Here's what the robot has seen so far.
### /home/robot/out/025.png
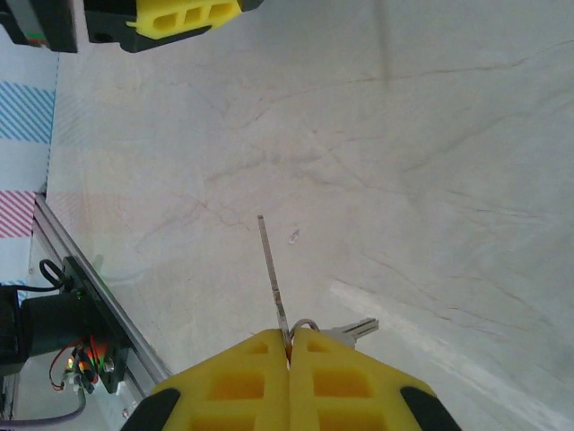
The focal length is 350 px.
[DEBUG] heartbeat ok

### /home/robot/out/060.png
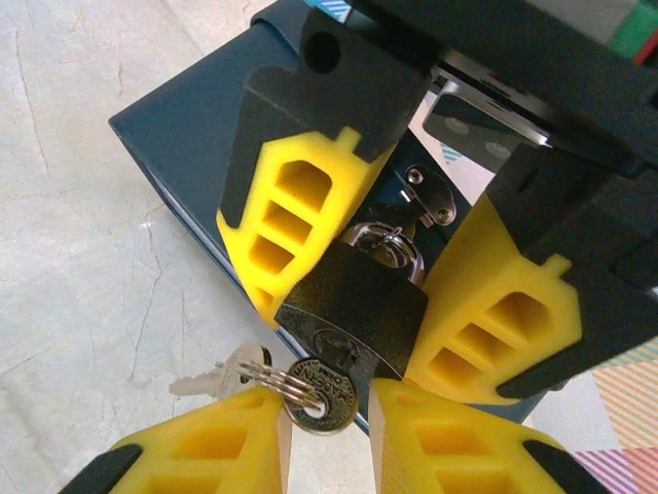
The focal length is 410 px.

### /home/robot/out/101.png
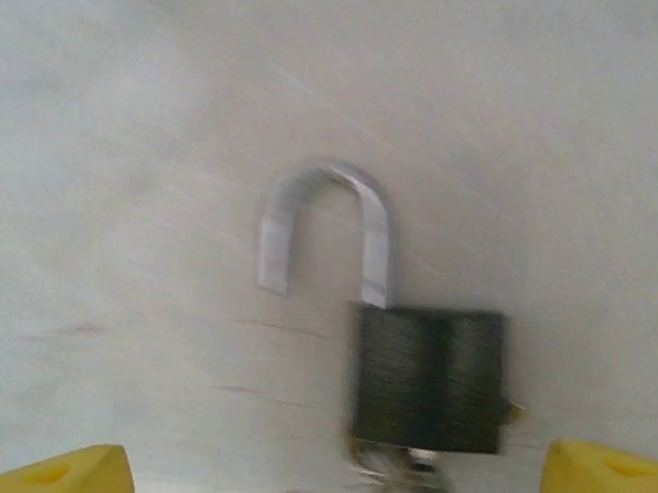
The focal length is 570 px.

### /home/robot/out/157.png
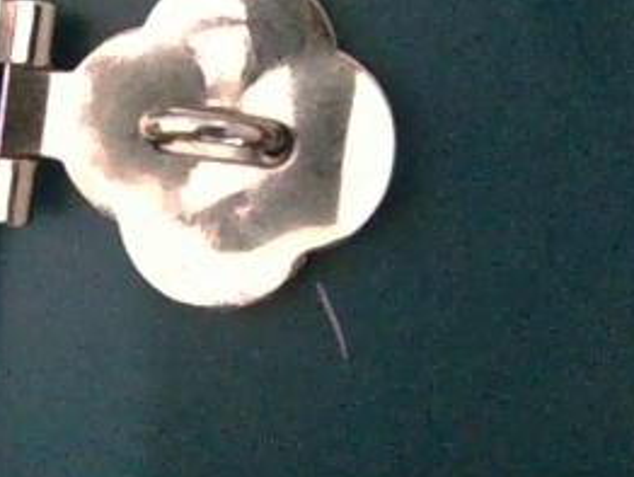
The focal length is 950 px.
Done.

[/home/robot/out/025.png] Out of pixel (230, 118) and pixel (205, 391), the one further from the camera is pixel (230, 118).
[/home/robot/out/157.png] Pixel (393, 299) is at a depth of 2.6 inches.
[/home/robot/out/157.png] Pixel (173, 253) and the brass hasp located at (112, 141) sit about 0.3 inches from each other.
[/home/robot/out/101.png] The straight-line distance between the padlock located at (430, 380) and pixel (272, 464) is 2.0 inches.
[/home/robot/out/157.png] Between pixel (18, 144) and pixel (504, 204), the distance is 1.3 inches.
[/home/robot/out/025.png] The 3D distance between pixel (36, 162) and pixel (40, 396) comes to 15.9 inches.
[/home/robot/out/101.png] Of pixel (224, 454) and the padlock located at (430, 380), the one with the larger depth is pixel (224, 454).
